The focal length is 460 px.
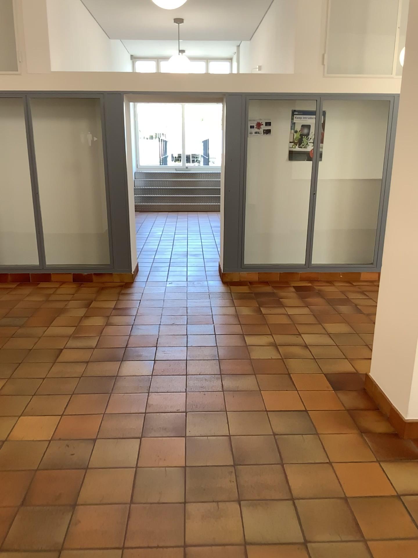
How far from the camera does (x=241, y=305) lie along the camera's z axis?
4.81 metres

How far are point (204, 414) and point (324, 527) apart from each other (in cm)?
102

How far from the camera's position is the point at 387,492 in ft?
7.25

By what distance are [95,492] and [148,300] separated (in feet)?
9.32

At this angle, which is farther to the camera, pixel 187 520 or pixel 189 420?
pixel 189 420

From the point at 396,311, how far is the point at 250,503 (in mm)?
1365

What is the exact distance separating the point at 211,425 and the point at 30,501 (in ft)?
3.41

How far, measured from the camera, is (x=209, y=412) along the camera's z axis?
2.87m

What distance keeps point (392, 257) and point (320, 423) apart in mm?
1075

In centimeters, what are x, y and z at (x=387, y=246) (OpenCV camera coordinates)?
(109, -16, 281)

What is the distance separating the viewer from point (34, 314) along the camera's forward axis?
14.8 ft

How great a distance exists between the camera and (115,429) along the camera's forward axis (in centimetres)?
268

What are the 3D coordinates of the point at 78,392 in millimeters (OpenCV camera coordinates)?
(-865, 796, 3086)

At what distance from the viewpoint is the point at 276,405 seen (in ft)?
9.67

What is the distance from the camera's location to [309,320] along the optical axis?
14.4 ft

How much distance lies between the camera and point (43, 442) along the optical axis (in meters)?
2.56

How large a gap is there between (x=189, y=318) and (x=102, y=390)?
58.4 inches

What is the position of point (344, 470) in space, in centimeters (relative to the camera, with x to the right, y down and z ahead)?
(69, 100, 235)

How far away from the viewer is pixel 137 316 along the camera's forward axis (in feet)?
14.8
